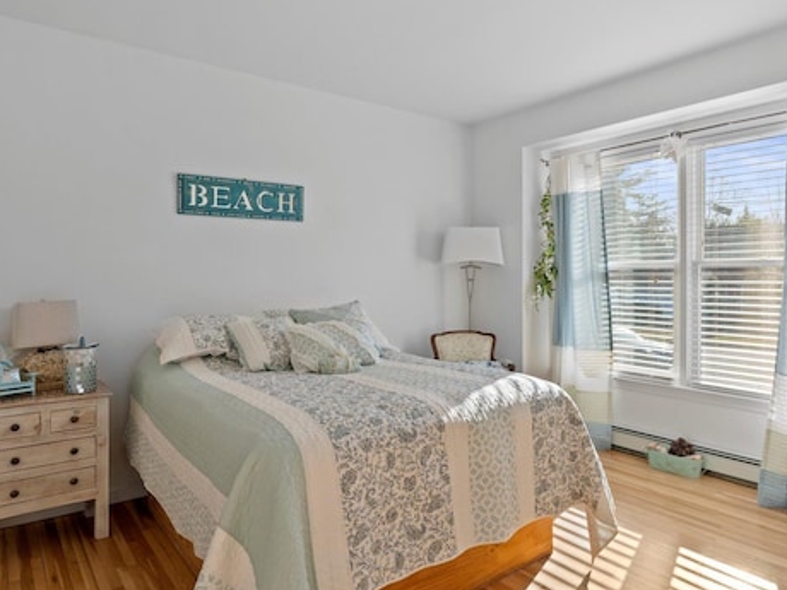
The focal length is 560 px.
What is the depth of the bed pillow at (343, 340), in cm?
308.8
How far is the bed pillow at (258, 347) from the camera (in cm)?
292.8
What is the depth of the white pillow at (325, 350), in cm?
283.6
